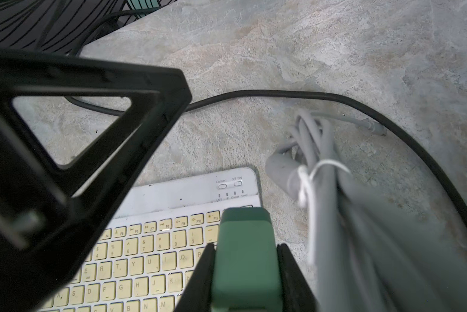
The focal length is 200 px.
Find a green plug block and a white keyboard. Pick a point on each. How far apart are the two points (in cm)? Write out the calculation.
Green plug block: at (247, 287), depth ≈ 7.0 cm
White keyboard: at (129, 283), depth ≈ 19.3 cm
Offset across the image ≈ 13.7 cm
Depth offset = 19.3 - 7.0 = 12.3 cm
Straight-line distance = √(offset across the image² + depth offset²) = √(13.7² + 12.3²) = 18.4 cm
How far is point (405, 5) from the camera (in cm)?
24.1
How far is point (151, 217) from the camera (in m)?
0.209
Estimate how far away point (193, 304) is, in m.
0.063
